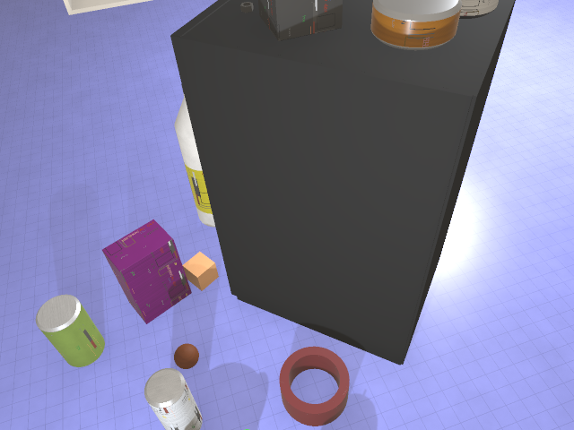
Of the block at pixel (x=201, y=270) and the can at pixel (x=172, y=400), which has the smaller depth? can
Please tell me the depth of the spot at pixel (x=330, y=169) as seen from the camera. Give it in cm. 53.5
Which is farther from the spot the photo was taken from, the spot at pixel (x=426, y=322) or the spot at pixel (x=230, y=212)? spot at pixel (x=426, y=322)
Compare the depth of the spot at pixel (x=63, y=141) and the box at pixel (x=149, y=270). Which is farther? spot at pixel (x=63, y=141)
